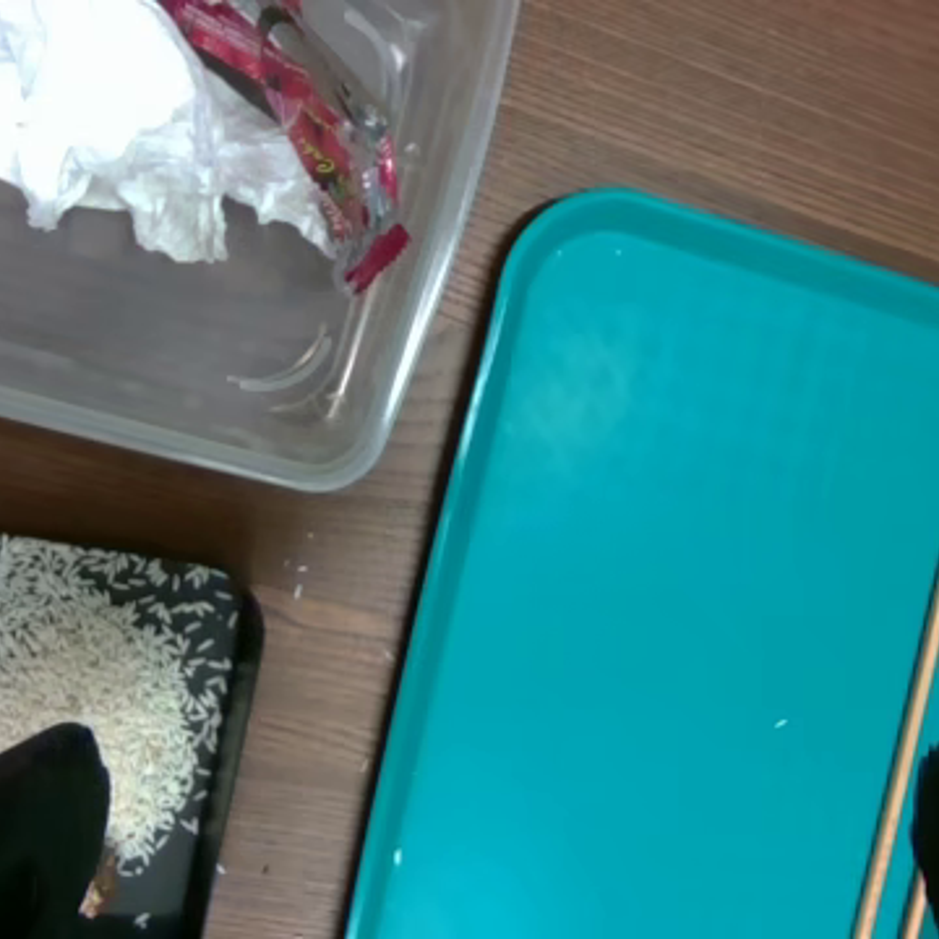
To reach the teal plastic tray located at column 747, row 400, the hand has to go right.
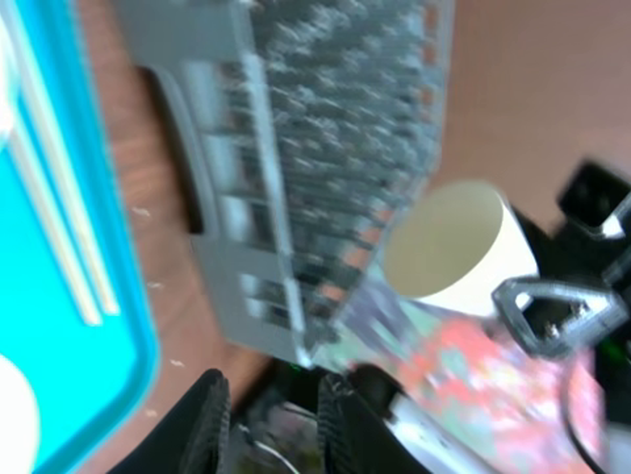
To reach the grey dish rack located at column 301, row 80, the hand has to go right.
